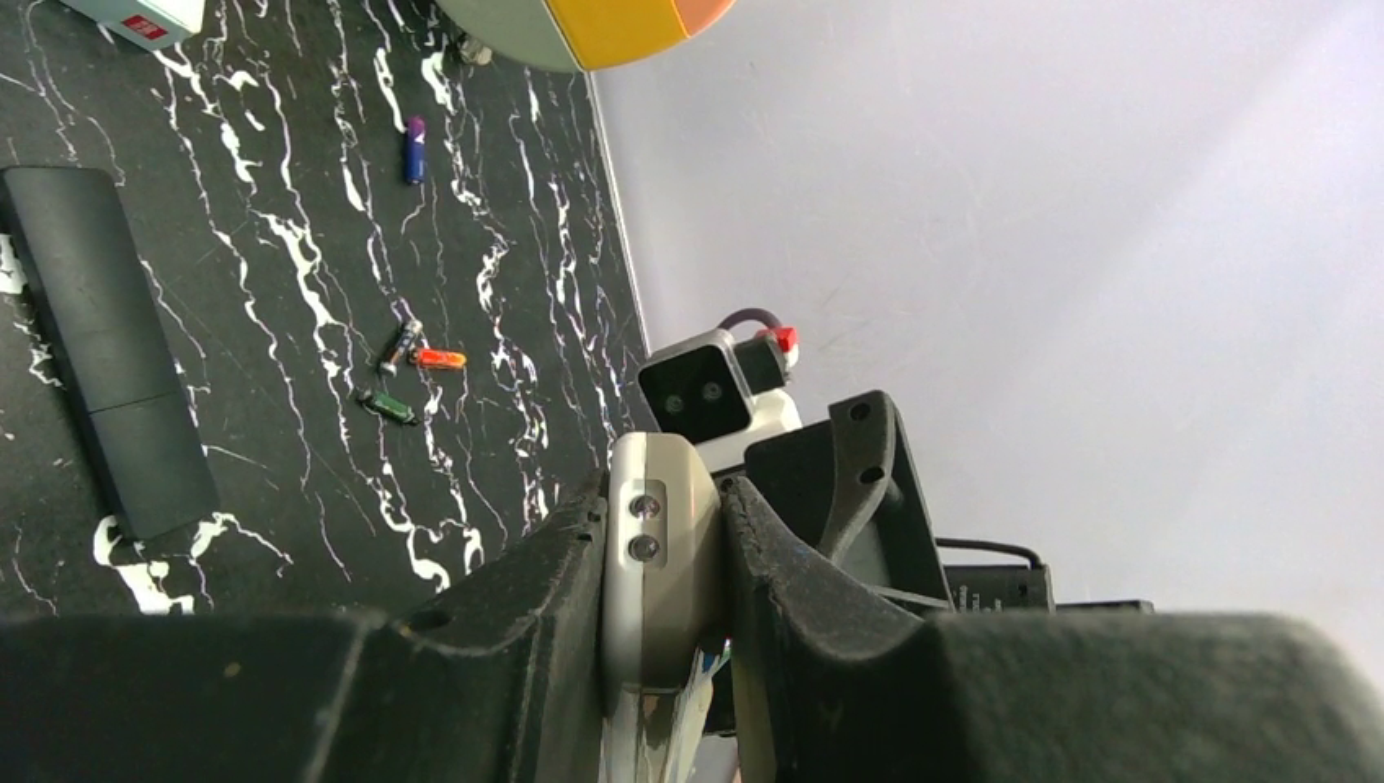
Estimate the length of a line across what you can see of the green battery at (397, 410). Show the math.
Actual span ≈ 3.9 cm
Edges: (360, 394), (420, 421)
Span in pixels = √((420 − 360)² + (421 − 394)²) = 66 px
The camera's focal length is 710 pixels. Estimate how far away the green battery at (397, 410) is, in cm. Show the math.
Distance = focal length × actual span / span in pixels = 710 × 3.9 / 66 = 42.0 cm
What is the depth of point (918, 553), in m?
0.226
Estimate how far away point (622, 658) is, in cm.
10.7
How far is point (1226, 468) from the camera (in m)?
0.663
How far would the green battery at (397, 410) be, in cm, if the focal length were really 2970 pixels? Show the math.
Distance = focal length × actual span / span in pixels = 2970 × 3.9 / 66 = 175.5 cm
